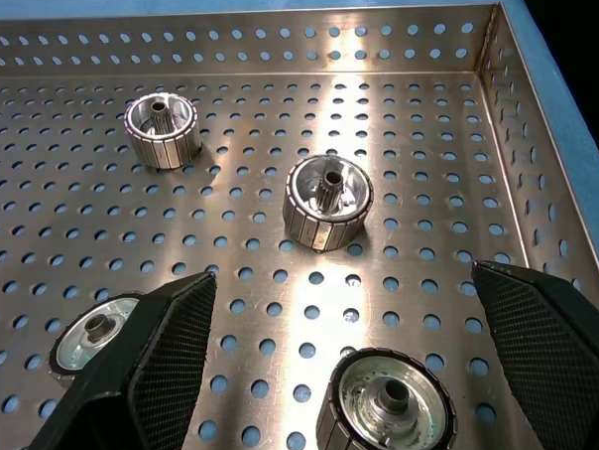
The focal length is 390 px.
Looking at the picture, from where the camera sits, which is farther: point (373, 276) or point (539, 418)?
point (373, 276)

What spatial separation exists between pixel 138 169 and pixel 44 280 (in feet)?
0.255

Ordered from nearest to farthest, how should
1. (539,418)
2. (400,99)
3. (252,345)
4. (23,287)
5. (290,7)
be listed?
(539,418)
(252,345)
(23,287)
(400,99)
(290,7)

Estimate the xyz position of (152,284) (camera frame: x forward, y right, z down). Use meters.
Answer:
(0.182, -0.069, 0.028)

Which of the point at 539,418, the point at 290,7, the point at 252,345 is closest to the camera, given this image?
the point at 539,418

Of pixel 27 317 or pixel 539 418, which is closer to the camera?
pixel 539 418

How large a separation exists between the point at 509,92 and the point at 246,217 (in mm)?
154

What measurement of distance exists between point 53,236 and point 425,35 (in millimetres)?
247

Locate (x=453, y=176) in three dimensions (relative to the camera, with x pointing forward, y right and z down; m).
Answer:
(0.208, 0.083, -0.026)

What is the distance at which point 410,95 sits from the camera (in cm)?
24.6

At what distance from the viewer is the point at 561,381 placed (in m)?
0.069

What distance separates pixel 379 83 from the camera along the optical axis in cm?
25.5

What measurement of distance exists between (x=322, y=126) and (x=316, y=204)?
80 mm

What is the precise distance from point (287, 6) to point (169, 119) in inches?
7.21

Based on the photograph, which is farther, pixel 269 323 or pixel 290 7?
pixel 290 7

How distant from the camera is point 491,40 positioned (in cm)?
23.3

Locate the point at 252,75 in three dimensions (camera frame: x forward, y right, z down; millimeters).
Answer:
(268, -32, -102)

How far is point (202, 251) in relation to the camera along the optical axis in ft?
0.621

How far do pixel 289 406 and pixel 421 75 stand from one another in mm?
220

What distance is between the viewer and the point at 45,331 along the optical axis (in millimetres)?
172

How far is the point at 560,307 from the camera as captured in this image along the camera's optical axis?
0.234ft

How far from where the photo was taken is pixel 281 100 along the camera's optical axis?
250 mm

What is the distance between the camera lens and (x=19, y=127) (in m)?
0.266
